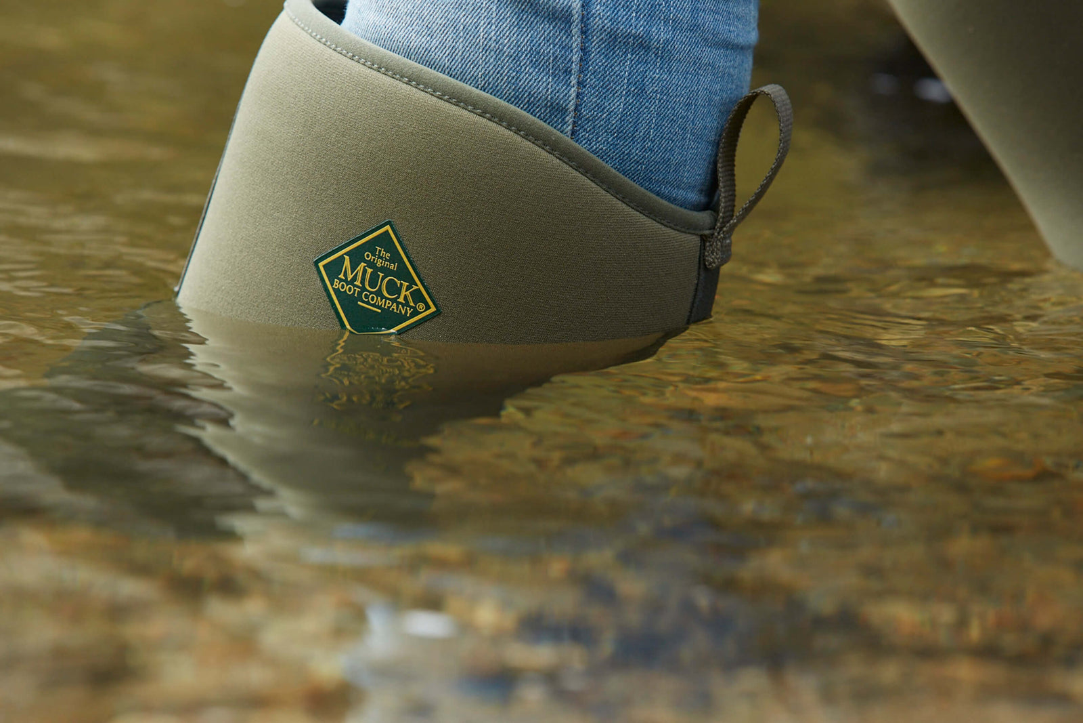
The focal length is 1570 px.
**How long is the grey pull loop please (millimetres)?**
64 mm

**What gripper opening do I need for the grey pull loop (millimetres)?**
18 mm

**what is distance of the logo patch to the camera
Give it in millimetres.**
480 mm

